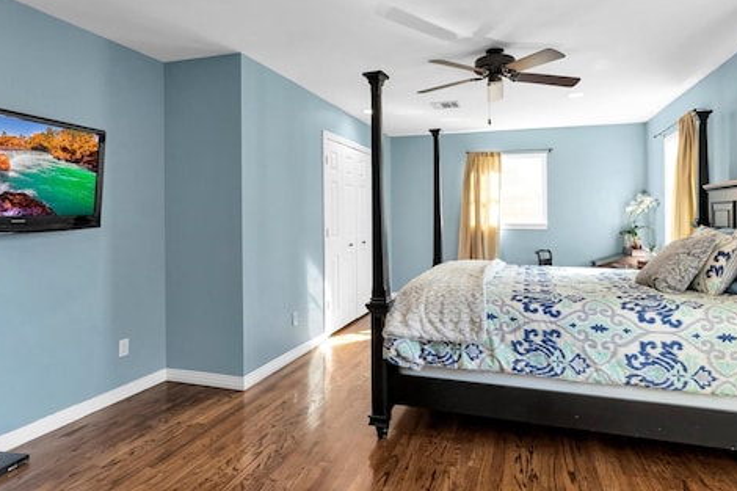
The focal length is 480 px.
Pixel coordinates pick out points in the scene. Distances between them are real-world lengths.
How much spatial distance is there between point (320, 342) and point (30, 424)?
8.03 feet

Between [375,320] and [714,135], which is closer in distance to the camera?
[375,320]

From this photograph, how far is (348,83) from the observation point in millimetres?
4231

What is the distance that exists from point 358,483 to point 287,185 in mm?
2553

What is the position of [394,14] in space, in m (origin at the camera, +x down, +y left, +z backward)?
(-1.34, -0.15, -2.80)

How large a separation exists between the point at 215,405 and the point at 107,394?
72 centimetres

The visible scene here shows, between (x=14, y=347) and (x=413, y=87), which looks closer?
(x=14, y=347)

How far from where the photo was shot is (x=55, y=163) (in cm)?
277

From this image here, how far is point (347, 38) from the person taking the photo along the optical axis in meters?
3.16

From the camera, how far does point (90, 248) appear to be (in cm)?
314

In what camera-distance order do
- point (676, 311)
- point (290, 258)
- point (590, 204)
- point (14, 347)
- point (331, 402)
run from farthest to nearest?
1. point (590, 204)
2. point (290, 258)
3. point (331, 402)
4. point (14, 347)
5. point (676, 311)

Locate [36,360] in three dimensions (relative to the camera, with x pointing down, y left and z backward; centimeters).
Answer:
(66, 191, -283)

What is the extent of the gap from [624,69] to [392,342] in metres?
2.93

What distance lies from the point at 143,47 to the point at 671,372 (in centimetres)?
376

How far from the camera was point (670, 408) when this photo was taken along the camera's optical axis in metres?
2.27

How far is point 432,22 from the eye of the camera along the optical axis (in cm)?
290

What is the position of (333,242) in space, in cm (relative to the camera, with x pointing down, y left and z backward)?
(-3, 36, -505)

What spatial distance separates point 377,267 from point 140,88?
7.20ft

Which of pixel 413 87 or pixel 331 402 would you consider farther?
pixel 413 87

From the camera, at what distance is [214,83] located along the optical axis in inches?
140

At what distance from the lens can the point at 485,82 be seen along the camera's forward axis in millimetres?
4040

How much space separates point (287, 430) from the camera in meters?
2.84

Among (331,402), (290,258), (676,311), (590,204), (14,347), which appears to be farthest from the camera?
(590,204)
